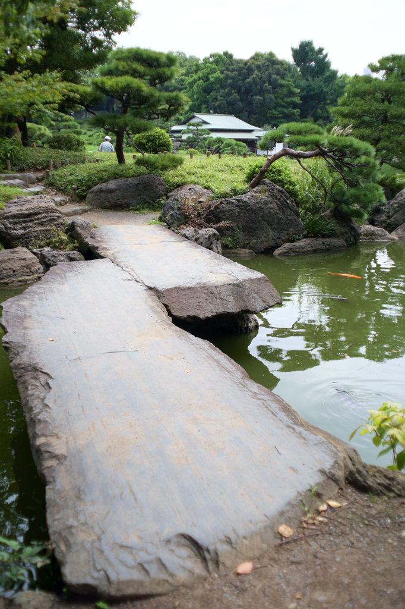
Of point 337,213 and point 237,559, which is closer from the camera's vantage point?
point 237,559

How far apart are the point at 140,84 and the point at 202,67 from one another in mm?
34033

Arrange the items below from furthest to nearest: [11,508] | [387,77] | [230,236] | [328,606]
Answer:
[387,77], [230,236], [11,508], [328,606]

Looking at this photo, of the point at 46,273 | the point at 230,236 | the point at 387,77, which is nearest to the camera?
the point at 46,273

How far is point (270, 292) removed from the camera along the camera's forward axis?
3.58m

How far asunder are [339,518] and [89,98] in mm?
9874

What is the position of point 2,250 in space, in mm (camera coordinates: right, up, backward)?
(-2747, 737, -5691)

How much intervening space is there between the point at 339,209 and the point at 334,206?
113 millimetres

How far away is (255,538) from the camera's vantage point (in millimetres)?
1384

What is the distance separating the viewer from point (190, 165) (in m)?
13.0

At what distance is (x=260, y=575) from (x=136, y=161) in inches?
400

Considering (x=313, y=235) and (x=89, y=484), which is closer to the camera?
(x=89, y=484)

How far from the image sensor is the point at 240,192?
829 centimetres

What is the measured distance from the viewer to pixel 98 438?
5.82ft

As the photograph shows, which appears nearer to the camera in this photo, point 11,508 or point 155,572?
point 155,572

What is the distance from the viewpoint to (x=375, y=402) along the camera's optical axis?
2.68 m

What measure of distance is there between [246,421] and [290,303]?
3073mm

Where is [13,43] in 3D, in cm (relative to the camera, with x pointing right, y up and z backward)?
(-360, 496, -789)

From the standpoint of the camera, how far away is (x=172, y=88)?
3944 cm

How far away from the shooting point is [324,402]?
2.70 meters

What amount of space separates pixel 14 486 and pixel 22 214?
5041 mm

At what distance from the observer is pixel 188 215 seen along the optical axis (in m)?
7.12

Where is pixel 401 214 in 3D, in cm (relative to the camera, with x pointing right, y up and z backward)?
(477, 216, -996)
